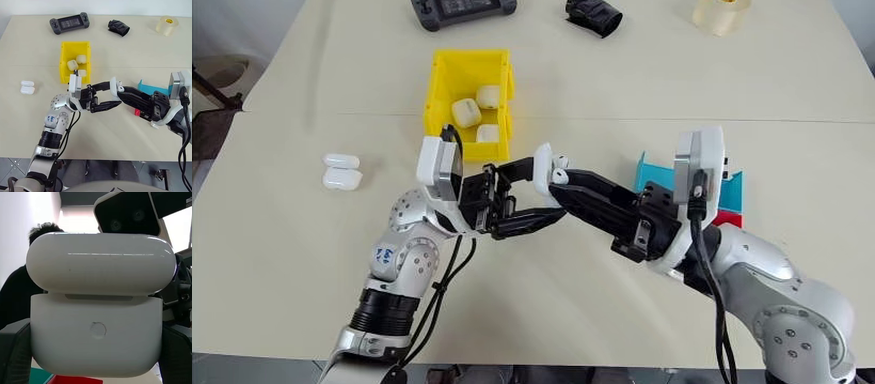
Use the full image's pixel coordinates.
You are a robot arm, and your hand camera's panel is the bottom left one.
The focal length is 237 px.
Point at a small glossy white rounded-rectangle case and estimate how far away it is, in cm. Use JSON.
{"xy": [96, 331], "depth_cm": 8.7}
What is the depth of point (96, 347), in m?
0.087
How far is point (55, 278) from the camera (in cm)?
8.1
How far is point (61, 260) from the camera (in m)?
0.078
